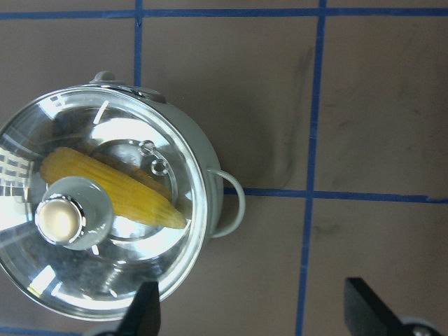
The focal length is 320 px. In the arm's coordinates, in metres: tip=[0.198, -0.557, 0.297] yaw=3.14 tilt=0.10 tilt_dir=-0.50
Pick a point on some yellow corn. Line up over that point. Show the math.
Yellow corn: pixel (136, 202)
Going straight down, the gripper lands at: (254, 200)
Gap right in the image ≈ -0.130 m
Gap up in the image ≈ 0.013 m
Image right, in the arm's axes = (cos(yaw), sin(yaw)) = (cos(3.14), sin(3.14)) = (-1.000, 0.002)
Image up, in the arm's axes = (-sin(yaw), cos(yaw)) = (-0.002, -1.000)
Move = gap right · image right + gap up · image up = -0.130 · (-1.000, 0.002) + 0.013 · (-0.002, -1.000) = (0.130, -0.013) m
New position = tip + move = (0.198, -0.557) + (0.130, -0.013) = (0.328, -0.570) m
Distance to move = √(0.130² + (-0.013)²) = 0.131 m
Lined up already (within 0.02 m)? 0.131 ≥ 0.02, so no
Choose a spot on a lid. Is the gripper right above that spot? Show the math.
Lid: pixel (81, 265)
Going straight down, the gripper lands at: (254, 200)
Gap right in the image ≈ -0.196 m
Gap up in the image ≈ -0.058 m
Image right, in the arm's axes = (cos(yaw), sin(yaw)) = (cos(3.14), sin(3.14)) = (-1.000, 0.002)
Image up, in the arm's axes = (-sin(yaw), cos(yaw)) = (-0.002, -1.000)
Move = gap right · image right + gap up · image up = -0.196 · (-1.000, 0.002) + (-0.058) · (-0.002, -1.000) = (0.196, 0.058) m
New position = tip + move = (0.198, -0.557) + (0.196, 0.058) = (0.394, -0.499) m
Distance to move = √(0.196² + 0.058²) = 0.204 m
Lined up (within 0.02 m)? 0.204 ≥ 0.02, so no
